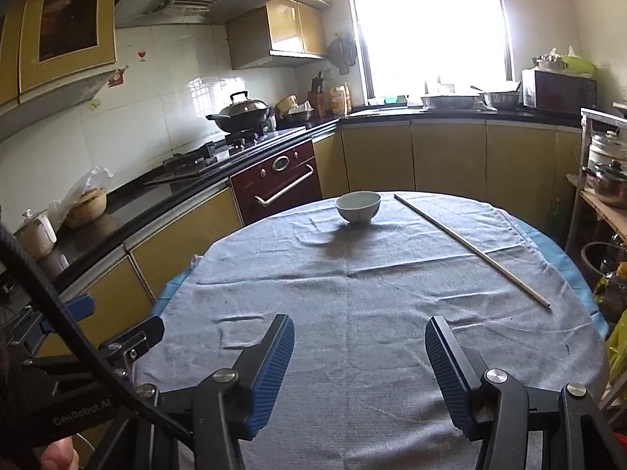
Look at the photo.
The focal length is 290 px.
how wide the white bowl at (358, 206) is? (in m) Around 0.112 meters across.
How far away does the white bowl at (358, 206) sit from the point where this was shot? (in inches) It's 28.7 inches away.
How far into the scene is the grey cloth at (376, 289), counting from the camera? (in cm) The grey cloth at (376, 289) sits about 49.0 centimeters away.
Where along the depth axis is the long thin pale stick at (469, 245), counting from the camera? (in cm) Approximately 55.9 centimeters.
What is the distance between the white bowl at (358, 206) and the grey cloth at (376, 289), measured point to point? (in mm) Around 298 millimeters, point to point.
